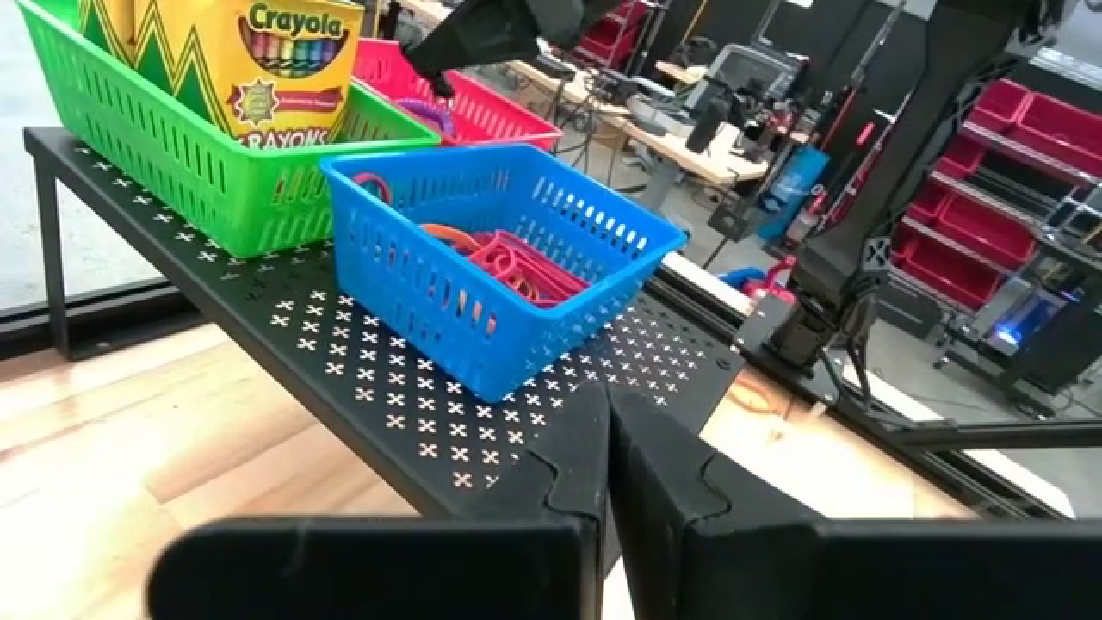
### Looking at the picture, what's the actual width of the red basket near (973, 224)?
253 mm.

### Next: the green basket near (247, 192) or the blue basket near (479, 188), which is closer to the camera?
The green basket.

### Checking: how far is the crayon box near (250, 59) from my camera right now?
225 mm.

